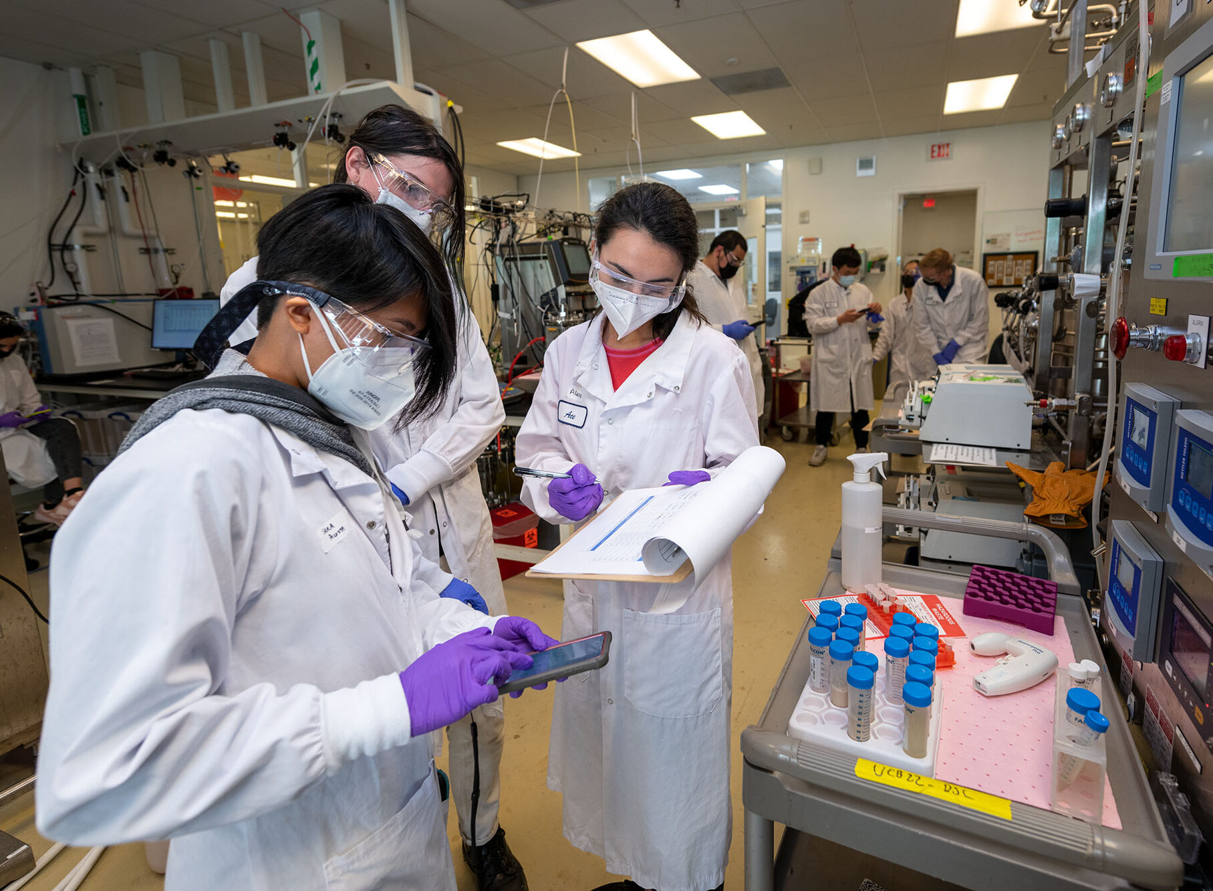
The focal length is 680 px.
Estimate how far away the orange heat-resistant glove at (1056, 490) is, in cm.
178.9
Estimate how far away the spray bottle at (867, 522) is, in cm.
122.7
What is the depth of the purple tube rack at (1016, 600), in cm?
111.5
